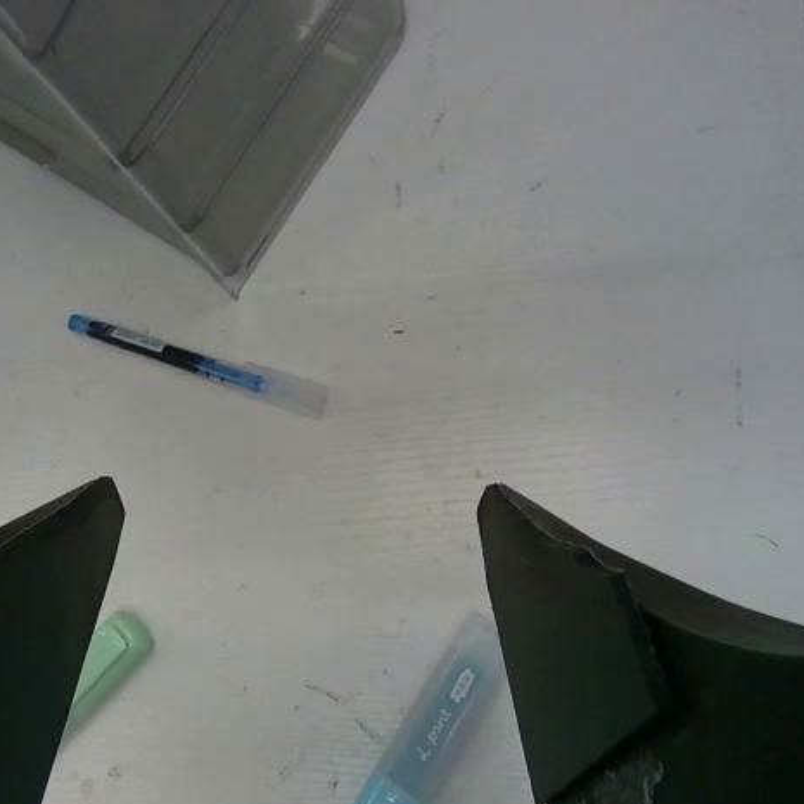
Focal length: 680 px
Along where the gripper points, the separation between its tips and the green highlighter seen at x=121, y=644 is 3.1 centimetres.
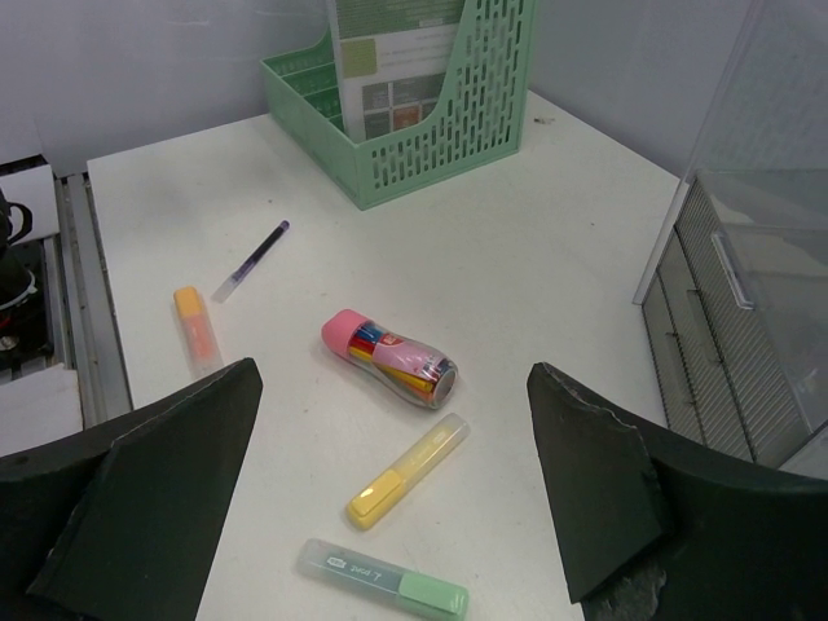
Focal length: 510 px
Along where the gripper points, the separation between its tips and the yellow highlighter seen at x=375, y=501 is 4.8 centimetres.
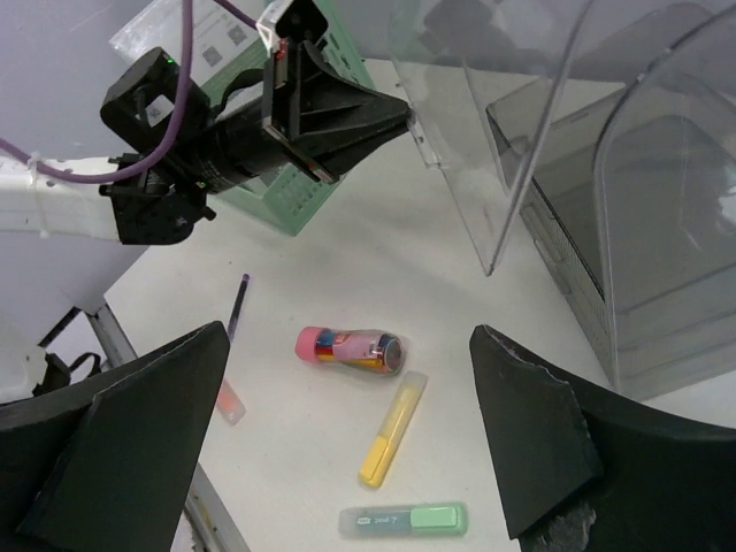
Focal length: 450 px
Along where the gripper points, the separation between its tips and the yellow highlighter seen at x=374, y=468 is 5.1 centimetres.
